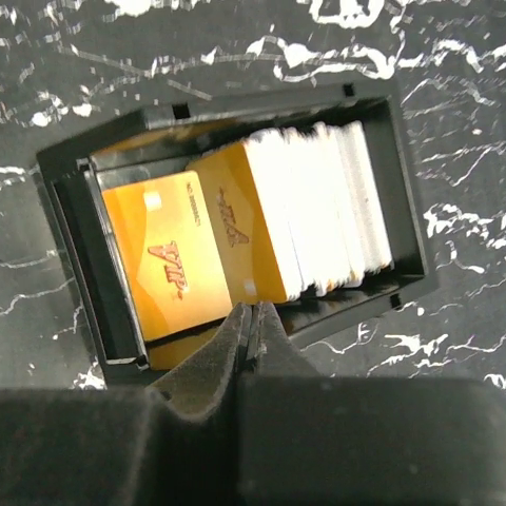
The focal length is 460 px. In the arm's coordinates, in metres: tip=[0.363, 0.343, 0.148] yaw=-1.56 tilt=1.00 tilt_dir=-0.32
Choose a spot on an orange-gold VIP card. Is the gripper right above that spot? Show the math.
Orange-gold VIP card: pixel (158, 215)
Spot straight below the gripper: (163, 300)
Error right in the image ≈ -0.003 m
Error up in the image ≈ 0.047 m
Image right, in the arm's axes = (cos(yaw), sin(yaw)) = (cos(-1.56), sin(-1.56)) = (0.011, -1.000)
Image up, in the arm's axes = (-sin(yaw), cos(yaw)) = (1.000, 0.011)
Move = error right × image right + error up × image up = -0.003 × (0.011, -1.000) + 0.047 × (1.000, 0.011) = (0.047, 0.004) m
Goal = tip + move = (0.363, 0.343) + (0.047, 0.004) = (0.410, 0.347) m
Length of the move = √(0.047² + 0.004²) = 0.047 m
Lined up (within 0.02 m)? 0.047 ≥ 0.02, so no
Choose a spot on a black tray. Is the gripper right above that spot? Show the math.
Black tray: pixel (142, 141)
Spot straight below the gripper: (163, 300)
Error right in the image ≈ -0.022 m
Error up in the image ≈ 0.071 m
Image right, in the arm's axes = (cos(yaw), sin(yaw)) = (cos(-1.56), sin(-1.56)) = (0.011, -1.000)
Image up, in the arm's axes = (-sin(yaw), cos(yaw)) = (1.000, 0.011)
Move = error right × image right + error up × image up = -0.022 × (0.011, -1.000) + 0.071 × (1.000, 0.011) = (0.071, 0.023) m
Goal = tip + move = (0.363, 0.343) + (0.071, 0.023) = (0.434, 0.366) m
Length of the move = √(0.071² + 0.023²) = 0.075 m
Lined up (within 0.02 m)? 0.075 ≥ 0.02, so no
